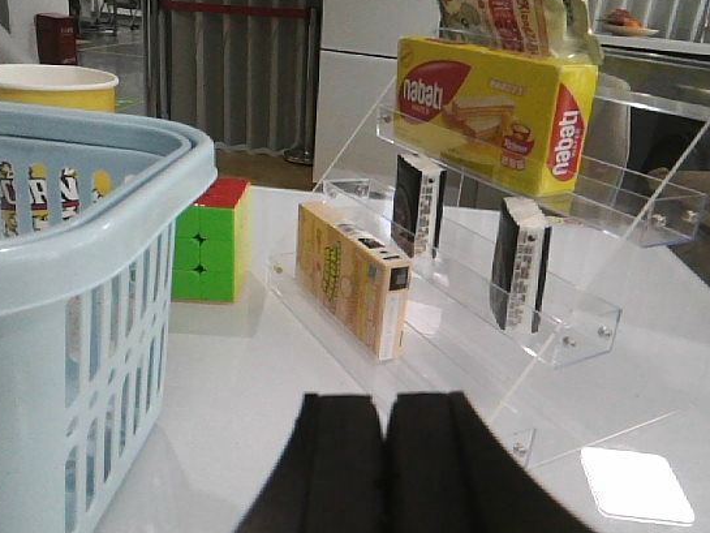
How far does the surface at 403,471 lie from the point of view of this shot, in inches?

~3.6 inches.

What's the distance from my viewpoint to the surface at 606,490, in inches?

~15.5 inches.

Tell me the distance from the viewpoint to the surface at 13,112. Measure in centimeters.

~38.2 centimeters.

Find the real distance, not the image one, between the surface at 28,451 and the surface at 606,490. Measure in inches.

~12.7 inches.

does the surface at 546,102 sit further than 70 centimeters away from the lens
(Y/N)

N.

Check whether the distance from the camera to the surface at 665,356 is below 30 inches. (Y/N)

Y.

